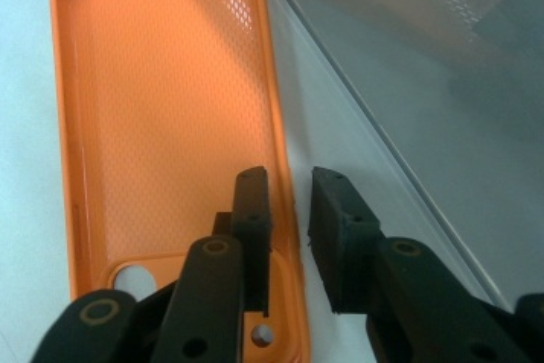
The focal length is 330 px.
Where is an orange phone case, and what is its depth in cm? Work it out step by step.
Position in the image: (168, 96)
Endpoints: (65, 187), (288, 171)
Span in pixels = sqrt((288 - 65)^2 + (187 - 171)^2) = 224 px
True span: about 7.9 cm
Depth = focal length * true span / span in pixels = 330 * 7.9 / 224 = 11.6 cm
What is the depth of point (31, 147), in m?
0.125
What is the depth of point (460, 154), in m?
0.110
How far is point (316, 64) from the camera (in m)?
0.117
